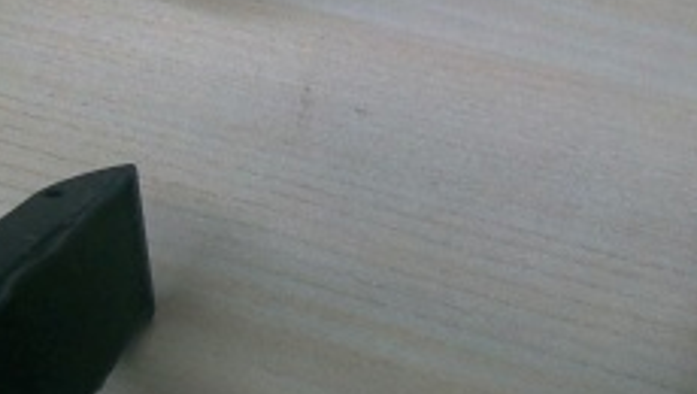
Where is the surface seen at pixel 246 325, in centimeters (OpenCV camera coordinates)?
(-1.5, 1.9, 10.1)

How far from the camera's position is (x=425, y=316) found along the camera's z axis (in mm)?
100

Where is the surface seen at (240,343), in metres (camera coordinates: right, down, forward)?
(-0.015, 0.021, 0.100)

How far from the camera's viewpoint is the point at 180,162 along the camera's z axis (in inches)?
4.42

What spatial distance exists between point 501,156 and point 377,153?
21 millimetres

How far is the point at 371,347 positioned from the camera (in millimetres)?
99

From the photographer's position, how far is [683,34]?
0.12 meters

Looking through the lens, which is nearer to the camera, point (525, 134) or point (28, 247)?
point (28, 247)

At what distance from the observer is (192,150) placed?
113 mm

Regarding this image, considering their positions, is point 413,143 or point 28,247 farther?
point 413,143

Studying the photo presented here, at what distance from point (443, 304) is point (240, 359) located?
1.22 inches

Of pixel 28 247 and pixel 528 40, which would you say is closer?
pixel 28 247

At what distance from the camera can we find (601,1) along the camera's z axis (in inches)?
4.71

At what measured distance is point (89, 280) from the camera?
75 millimetres

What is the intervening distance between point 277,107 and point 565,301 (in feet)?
0.19

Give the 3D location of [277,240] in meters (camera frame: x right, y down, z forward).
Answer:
(-0.011, 0.007, 0.106)

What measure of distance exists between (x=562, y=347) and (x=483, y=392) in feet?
0.04

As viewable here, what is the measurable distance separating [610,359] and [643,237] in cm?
2.0

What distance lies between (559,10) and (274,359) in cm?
8.0

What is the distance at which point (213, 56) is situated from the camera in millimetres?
120

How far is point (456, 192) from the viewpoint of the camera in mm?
107
